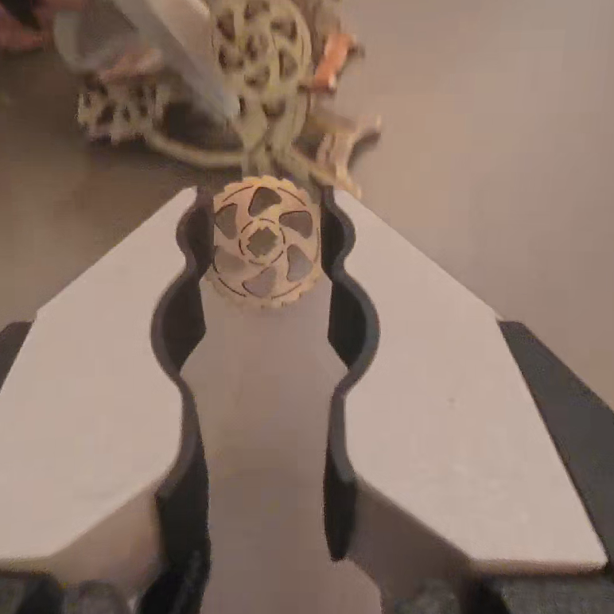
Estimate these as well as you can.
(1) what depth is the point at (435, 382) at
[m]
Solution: 0.085 meters
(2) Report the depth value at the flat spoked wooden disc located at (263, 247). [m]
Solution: 0.154 meters
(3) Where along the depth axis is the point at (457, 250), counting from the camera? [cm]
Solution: 23.5 centimeters
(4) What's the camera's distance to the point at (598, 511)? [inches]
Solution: 2.8 inches
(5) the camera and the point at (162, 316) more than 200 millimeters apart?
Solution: nope
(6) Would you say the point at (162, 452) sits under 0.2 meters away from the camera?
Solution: yep
